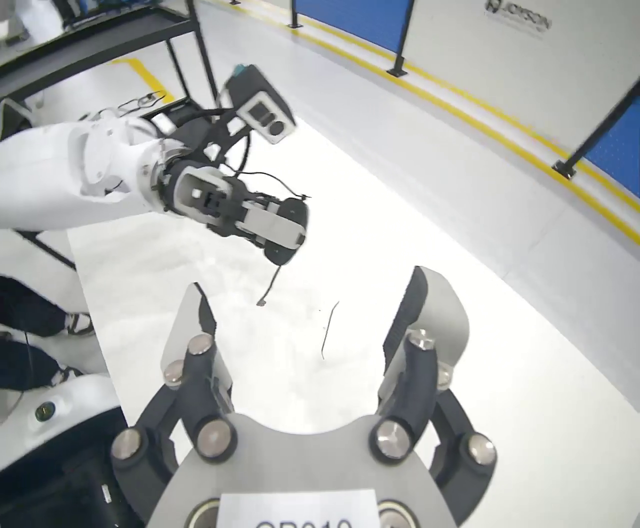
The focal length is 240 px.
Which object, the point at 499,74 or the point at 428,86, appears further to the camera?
the point at 428,86

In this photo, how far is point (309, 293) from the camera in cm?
39.3

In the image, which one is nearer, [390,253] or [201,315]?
[201,315]

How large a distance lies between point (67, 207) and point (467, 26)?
2.379 metres

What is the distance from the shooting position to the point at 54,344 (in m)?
0.956

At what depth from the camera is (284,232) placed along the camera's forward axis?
19.5 centimetres

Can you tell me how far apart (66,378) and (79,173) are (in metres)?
0.752

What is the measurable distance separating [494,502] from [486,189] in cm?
157.6

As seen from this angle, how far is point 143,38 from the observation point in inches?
24.44

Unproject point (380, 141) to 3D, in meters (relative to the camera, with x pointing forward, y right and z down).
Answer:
(1.598, 0.444, -0.840)

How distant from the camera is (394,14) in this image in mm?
1737

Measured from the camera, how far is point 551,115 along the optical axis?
1418mm

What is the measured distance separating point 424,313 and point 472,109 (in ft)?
7.593

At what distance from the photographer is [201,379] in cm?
7.1

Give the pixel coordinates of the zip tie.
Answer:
(271, 284)

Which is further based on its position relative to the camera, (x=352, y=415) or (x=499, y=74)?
(x=499, y=74)

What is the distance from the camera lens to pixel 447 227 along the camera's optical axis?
1.269 m

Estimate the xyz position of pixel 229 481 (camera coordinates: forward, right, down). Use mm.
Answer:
(53, -19, 48)
